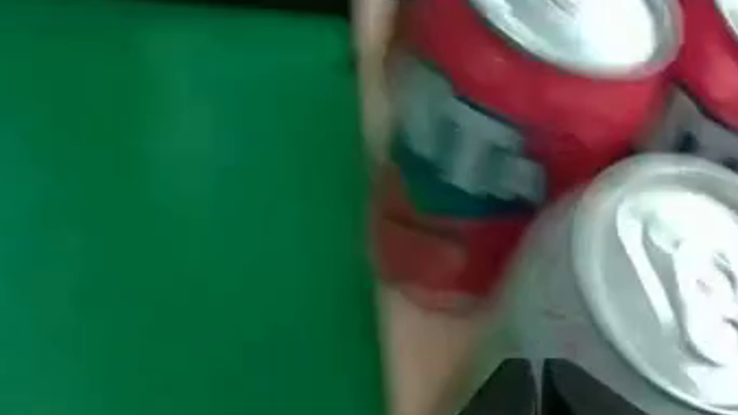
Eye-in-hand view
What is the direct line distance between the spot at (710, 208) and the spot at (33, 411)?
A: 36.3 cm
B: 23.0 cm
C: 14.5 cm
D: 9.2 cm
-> B
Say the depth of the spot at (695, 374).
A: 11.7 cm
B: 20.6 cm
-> A
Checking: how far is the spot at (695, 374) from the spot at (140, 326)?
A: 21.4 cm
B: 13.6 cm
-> A
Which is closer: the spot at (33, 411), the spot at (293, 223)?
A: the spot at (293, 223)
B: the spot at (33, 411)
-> B
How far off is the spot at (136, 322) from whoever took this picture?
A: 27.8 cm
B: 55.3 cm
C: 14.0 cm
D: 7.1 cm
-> A
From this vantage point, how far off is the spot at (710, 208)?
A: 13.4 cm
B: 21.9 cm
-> A
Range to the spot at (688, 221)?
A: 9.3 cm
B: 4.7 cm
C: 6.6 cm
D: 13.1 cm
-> D
